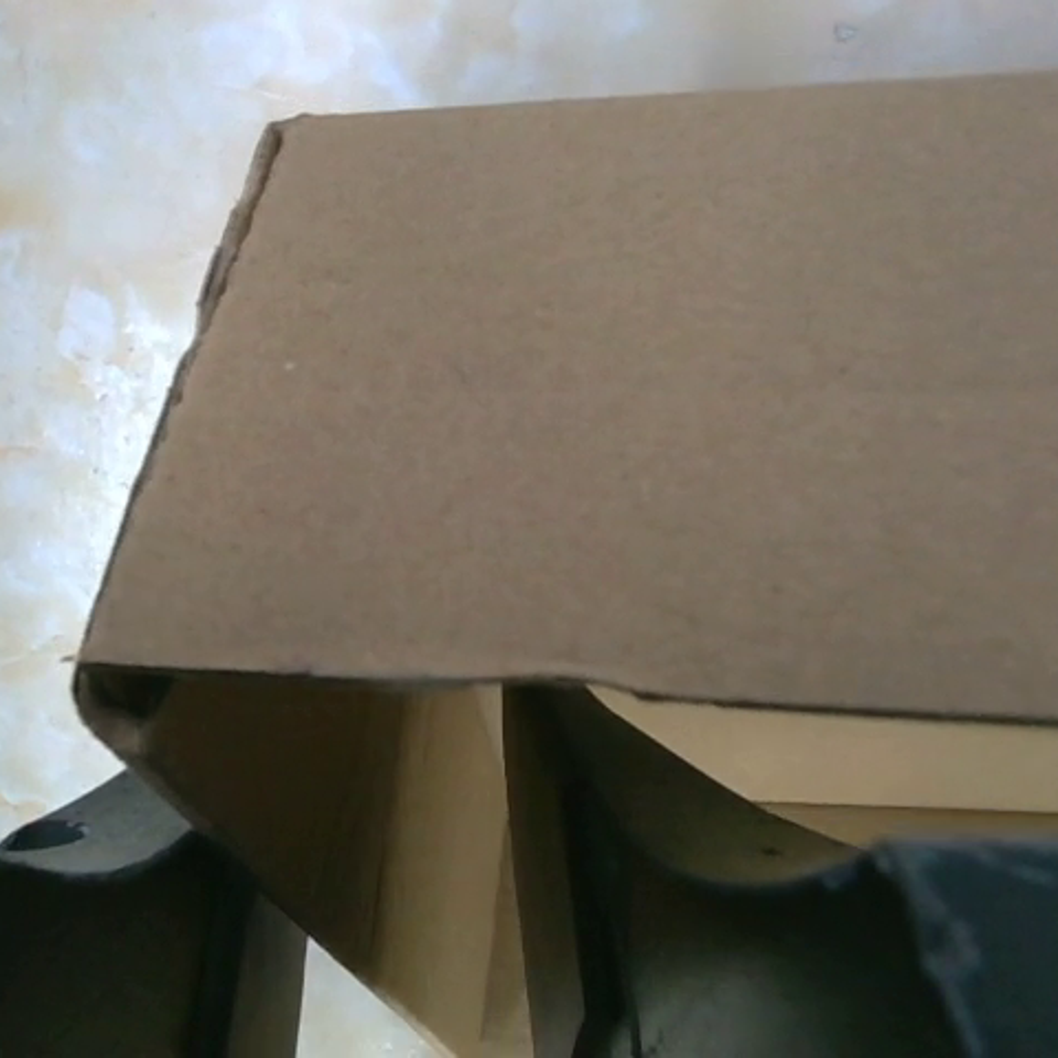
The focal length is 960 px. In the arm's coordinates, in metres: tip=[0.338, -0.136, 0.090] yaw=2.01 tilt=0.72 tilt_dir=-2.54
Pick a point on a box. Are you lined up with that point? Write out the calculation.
Box: at (772, 406)
Going straight down, the gripper lands at: (457, 562)
Offset right in the image: about 0.040 m
Offset up in the image: about 0.040 m
Image right, in the arm's axes = (cos(yaw), sin(yaw)) = (cos(2.01), sin(2.01)) = (-0.425, 0.905)
Image up, in the arm's axes = (-sin(yaw), cos(yaw)) = (-0.905, -0.425)
Move = offset right * image right + offset up * image up = 0.040 * (-0.425, 0.905) + 0.040 * (-0.905, -0.425) = (-0.053, 0.019) m
New position = tip + move = (0.338, -0.136) + (-0.053, 0.019) = (0.285, -0.117) m
Distance to move = sqrt((-0.053)^2 + 0.019^2) = 0.056 m
Lined up (within 0.02 m)? 0.056 >= 0.02, so no
